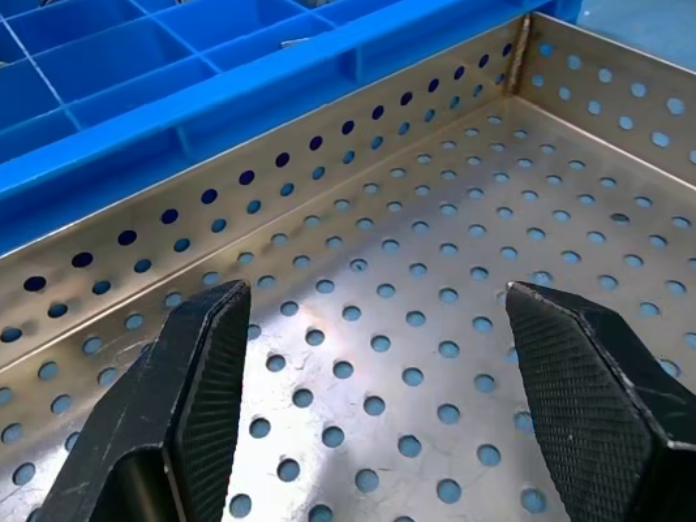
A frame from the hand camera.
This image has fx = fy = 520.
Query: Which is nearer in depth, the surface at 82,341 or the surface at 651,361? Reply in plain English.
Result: Of the surface at 82,341 and the surface at 651,361, the lower depth value goes to the surface at 651,361.
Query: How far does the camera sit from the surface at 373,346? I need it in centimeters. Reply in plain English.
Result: Measured from the camera, the surface at 373,346 is 16.8 cm away.
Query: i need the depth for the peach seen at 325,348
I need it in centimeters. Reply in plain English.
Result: I'd need a view that shows the peach, and this one doesn't.
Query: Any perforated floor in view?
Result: Yes
